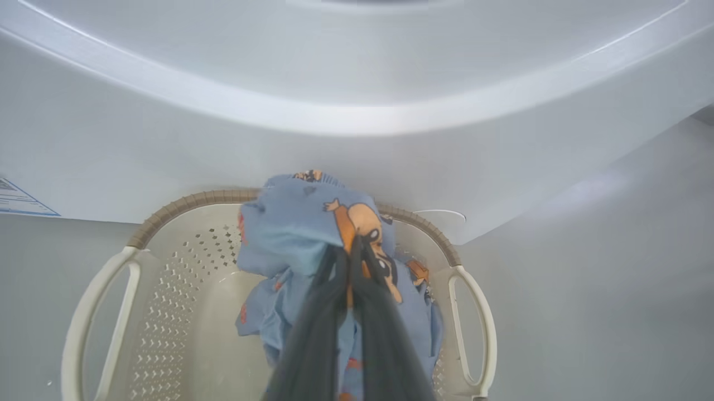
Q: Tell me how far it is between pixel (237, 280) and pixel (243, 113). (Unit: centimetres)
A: Around 21.8 centimetres
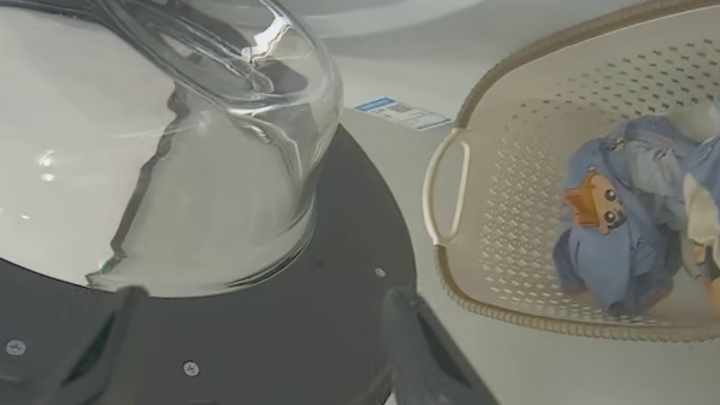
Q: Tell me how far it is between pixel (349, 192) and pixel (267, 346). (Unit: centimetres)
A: Around 15.4 centimetres
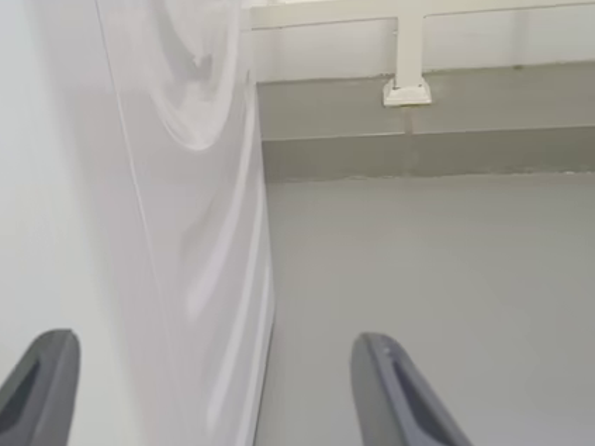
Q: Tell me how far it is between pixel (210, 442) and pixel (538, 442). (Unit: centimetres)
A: Around 34.2 centimetres
